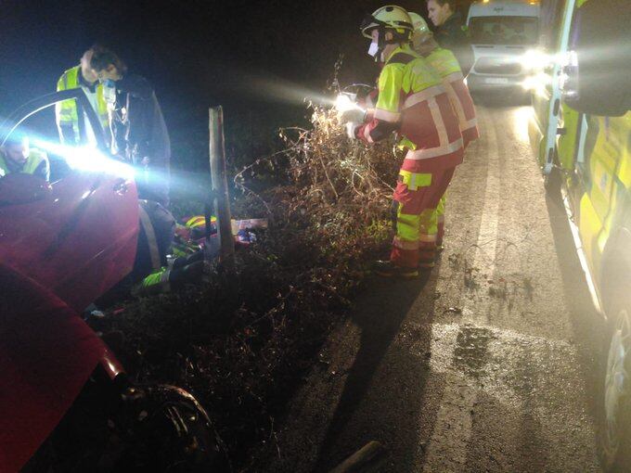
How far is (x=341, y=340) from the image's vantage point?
11.9 feet

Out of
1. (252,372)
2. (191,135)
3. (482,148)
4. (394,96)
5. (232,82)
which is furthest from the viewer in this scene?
(232,82)

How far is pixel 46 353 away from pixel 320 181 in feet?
14.5

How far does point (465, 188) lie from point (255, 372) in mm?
4073

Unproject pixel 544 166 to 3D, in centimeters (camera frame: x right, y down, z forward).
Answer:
(233, -71, 538)

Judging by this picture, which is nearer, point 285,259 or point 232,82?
point 285,259

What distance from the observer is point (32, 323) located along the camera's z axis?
1851 mm

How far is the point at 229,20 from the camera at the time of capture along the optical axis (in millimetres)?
11312

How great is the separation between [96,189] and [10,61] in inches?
289

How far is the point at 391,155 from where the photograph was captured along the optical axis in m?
6.54

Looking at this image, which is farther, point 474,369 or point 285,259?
point 285,259

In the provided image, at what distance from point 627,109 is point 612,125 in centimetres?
37

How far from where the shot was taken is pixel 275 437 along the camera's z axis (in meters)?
2.84

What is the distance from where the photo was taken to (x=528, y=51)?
1006cm

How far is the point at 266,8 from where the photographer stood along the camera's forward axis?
12.0 m

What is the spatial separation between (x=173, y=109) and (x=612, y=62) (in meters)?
9.41

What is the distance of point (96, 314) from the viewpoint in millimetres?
3961

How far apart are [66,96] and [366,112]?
218 centimetres

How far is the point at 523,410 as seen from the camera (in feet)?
9.55

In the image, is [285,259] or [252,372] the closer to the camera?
[252,372]

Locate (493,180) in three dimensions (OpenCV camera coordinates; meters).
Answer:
(2.21, -0.70, 6.57)

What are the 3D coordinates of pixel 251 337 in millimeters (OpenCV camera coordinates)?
(-431, 673, 3533)

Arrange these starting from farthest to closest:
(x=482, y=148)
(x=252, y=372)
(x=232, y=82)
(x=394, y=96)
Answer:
(x=232, y=82) → (x=482, y=148) → (x=394, y=96) → (x=252, y=372)
